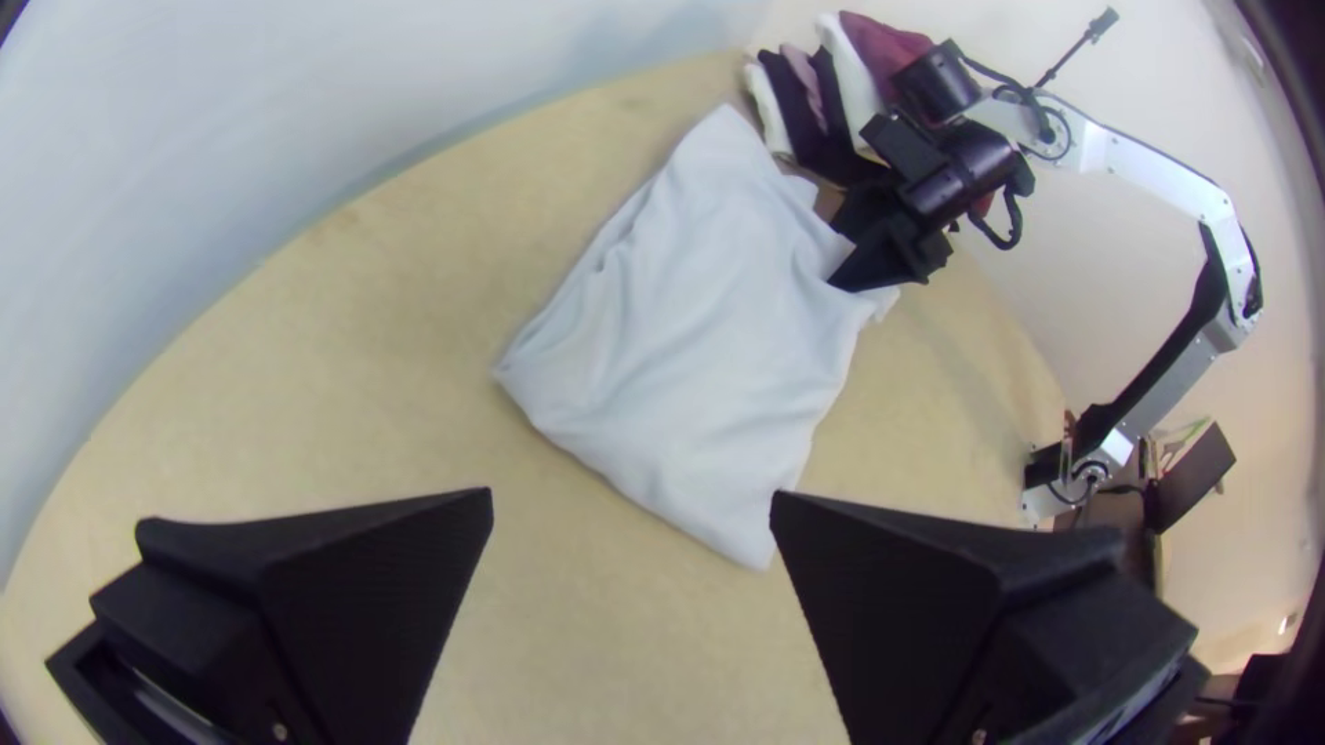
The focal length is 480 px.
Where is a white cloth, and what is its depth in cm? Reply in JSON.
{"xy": [674, 369], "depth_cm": 30.5}
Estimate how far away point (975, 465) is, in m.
0.389
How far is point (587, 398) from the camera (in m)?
0.279
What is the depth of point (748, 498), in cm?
27.5
